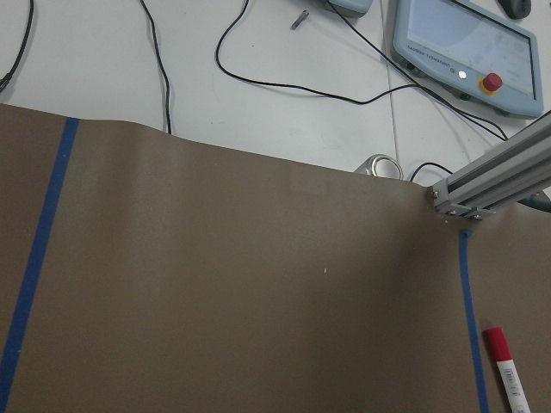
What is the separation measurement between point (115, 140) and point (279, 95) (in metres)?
0.281

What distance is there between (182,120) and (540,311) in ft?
1.552

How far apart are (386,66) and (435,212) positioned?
1.084 feet

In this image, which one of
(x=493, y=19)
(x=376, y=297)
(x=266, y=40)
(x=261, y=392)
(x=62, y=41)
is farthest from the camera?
(x=493, y=19)

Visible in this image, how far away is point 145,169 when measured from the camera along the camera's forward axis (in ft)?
1.156

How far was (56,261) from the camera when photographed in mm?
304

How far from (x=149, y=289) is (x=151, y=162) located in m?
0.113

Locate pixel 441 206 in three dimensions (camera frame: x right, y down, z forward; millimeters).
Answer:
(178, -2, 429)

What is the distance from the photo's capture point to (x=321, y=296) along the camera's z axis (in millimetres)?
364

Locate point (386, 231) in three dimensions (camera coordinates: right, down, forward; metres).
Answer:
(0.115, 0.024, 0.411)

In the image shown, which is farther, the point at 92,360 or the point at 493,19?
the point at 493,19

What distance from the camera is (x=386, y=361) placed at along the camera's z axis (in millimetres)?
361

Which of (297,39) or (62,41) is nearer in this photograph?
(62,41)

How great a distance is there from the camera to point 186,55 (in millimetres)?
545

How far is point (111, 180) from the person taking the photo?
1.115 feet

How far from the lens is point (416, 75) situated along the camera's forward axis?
2.210ft

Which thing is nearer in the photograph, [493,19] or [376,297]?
[376,297]

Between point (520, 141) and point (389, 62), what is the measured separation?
0.378 meters

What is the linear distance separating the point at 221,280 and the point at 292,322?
7.1cm

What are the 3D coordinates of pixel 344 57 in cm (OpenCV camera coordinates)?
(11.1, -24.3, 64.2)

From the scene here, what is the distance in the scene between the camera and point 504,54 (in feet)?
2.388

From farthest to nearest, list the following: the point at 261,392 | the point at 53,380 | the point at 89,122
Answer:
the point at 89,122 → the point at 261,392 → the point at 53,380

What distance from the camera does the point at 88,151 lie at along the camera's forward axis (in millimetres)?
343
